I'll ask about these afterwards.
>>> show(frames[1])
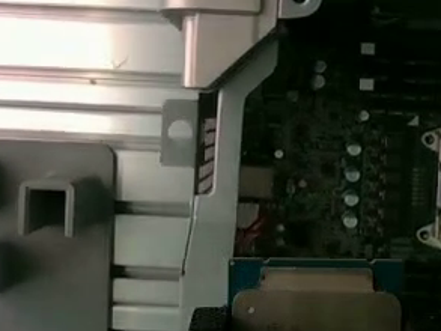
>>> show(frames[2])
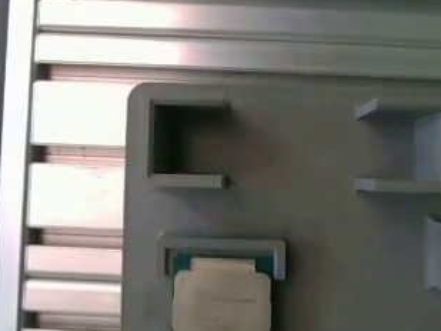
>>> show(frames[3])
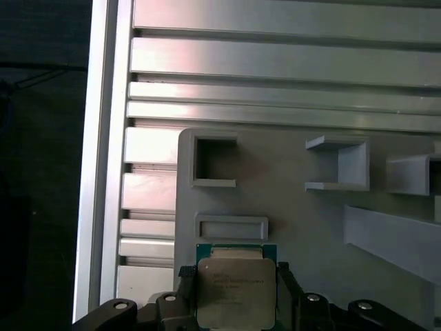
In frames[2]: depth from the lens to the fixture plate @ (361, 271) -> The z-distance from the camera to the fixture plate @ (361, 271) is 26.3 centimeters.
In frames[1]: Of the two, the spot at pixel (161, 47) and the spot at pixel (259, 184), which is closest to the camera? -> In the depth comparison of the spot at pixel (161, 47) and the spot at pixel (259, 184), the closer one is the spot at pixel (259, 184).
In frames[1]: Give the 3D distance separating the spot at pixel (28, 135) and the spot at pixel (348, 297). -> The real-world distance between the spot at pixel (28, 135) and the spot at pixel (348, 297) is approximately 28.4 centimeters.
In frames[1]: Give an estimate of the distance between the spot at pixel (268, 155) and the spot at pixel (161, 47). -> The 3D distance between the spot at pixel (268, 155) and the spot at pixel (161, 47) comes to 9.7 centimeters.
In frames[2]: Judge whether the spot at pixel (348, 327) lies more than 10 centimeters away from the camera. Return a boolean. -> True
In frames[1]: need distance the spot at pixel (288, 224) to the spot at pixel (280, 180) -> The spot at pixel (288, 224) and the spot at pixel (280, 180) sit about 2.6 centimeters from each other.
